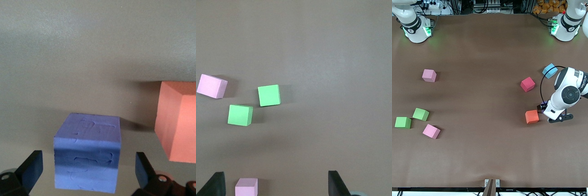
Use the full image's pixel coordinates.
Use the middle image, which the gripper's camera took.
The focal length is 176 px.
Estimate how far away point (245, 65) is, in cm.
58.3
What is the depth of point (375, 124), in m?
0.597
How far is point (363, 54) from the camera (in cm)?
57.5
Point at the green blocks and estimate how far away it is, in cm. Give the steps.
Position in the image: (240, 114)
Edges: (228, 114), (251, 116)
Size in the image = sqrt((251 - 228)**2 + (116 - 114)**2) = 23 px
Actual size ~ 7.1 cm
Depth = focal length * actual size / size in the image = 176 * 7.1 / 23 = 54.3 cm
